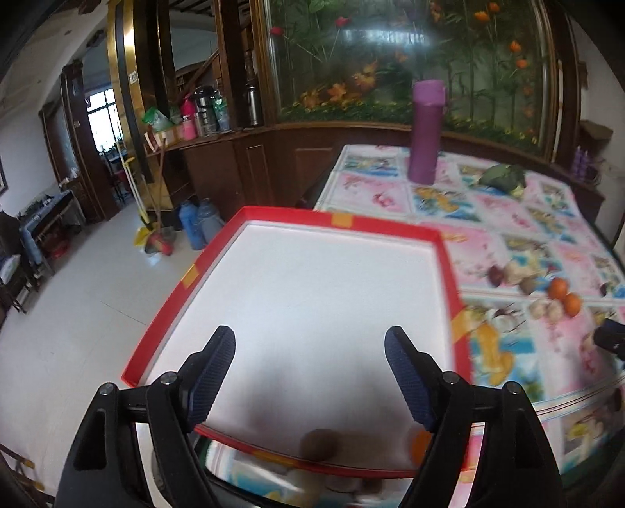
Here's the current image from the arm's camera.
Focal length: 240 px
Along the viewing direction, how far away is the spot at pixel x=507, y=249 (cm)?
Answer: 27.9 cm
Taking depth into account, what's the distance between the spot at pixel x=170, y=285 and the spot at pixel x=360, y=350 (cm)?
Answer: 156.3 cm
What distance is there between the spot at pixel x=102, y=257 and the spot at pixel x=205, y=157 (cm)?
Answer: 163.4 cm
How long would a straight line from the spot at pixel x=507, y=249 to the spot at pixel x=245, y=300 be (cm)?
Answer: 37.7 cm
